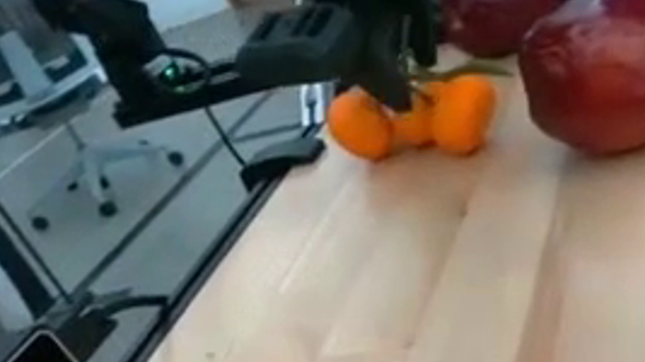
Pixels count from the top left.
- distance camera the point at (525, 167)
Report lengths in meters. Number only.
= 0.408
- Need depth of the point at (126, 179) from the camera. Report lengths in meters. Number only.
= 3.706
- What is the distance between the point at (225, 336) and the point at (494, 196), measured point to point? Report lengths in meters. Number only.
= 0.151
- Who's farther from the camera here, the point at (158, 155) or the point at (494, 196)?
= point at (158, 155)
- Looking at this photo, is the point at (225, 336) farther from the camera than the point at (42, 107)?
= No
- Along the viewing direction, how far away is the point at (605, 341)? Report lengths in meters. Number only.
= 0.269
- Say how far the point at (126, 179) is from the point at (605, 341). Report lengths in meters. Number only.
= 3.572
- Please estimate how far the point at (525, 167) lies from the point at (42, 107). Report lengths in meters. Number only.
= 3.264
